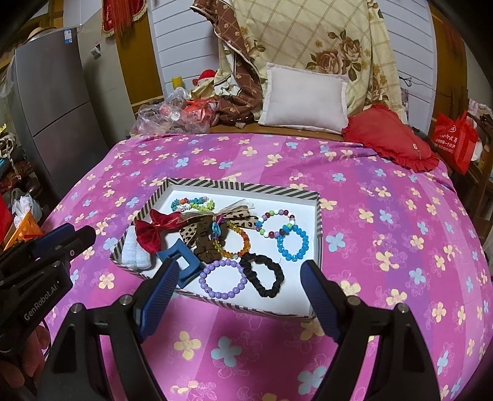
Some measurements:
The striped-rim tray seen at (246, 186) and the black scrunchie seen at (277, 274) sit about 7.5 inches from each other.
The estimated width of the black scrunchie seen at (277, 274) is 1.8 inches.
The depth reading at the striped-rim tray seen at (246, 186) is 14.5 inches.
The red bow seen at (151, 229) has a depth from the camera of 12.0 inches.
